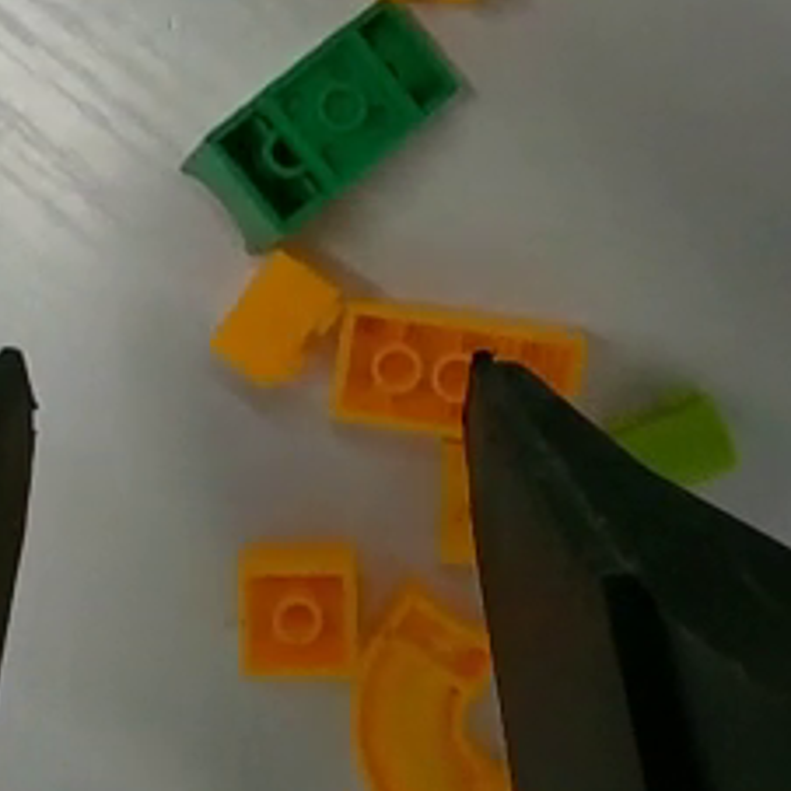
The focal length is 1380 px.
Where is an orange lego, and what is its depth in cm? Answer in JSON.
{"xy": [407, 358], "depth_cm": 18.3}
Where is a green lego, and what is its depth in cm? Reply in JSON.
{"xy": [376, 78], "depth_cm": 17.5}
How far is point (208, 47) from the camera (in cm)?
18.7
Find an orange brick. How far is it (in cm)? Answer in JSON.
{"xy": [299, 586], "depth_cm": 18.7}
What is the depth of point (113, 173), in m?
0.189
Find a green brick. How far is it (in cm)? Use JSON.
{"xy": [680, 435], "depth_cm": 18.3}
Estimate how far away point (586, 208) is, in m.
0.186
